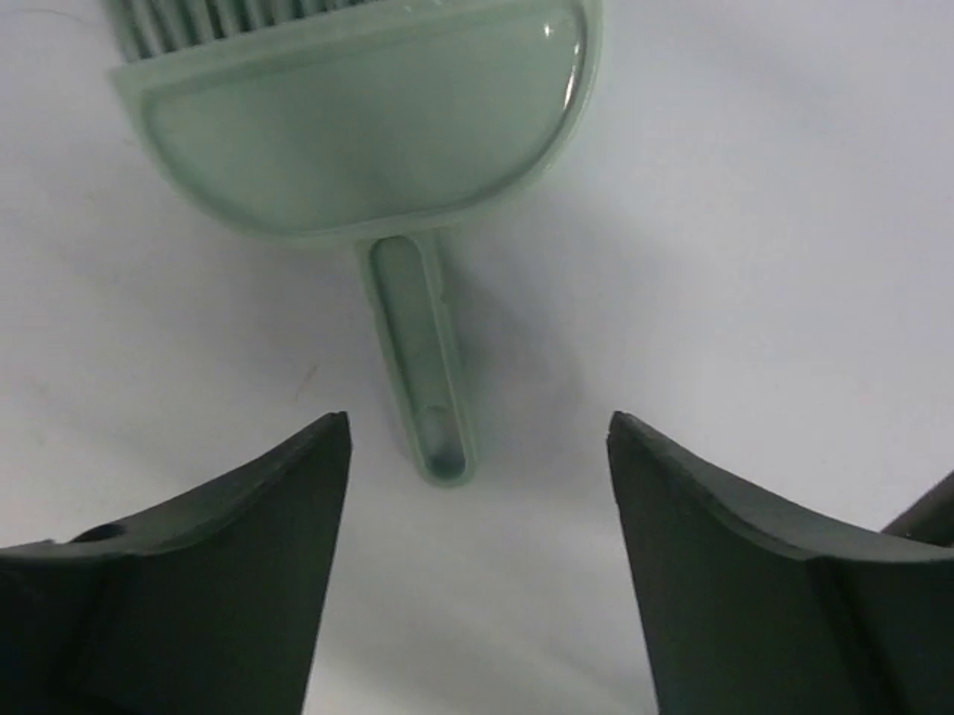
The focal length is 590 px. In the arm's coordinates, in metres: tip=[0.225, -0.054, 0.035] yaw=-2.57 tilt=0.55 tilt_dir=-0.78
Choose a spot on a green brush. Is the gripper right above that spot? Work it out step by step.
Green brush: pixel (359, 118)
Where the gripper would land: (491, 388)
Gap right in the image ≈ -0.032 m
Gap up in the image ≈ 0.075 m
Image right, in the arm's axes = (cos(yaw), sin(yaw)) = (cos(-2.57), sin(-2.57)) = (-0.841, -0.541)
Image up, in the arm's axes = (-sin(yaw), cos(yaw)) = (0.541, -0.841)
Move = gap right × image right + gap up × image up = -0.032 × (-0.841, -0.541) + 0.075 × (0.541, -0.841) = (0.067, -0.046) m
Target = tip + move = (0.225, -0.054) + (0.067, -0.046) = (0.292, -0.100) m
Length of the move = √(0.067² + (-0.046)²) = 0.081 m
Lined up (within 0.02 m)? 0.081 ≥ 0.02, so no
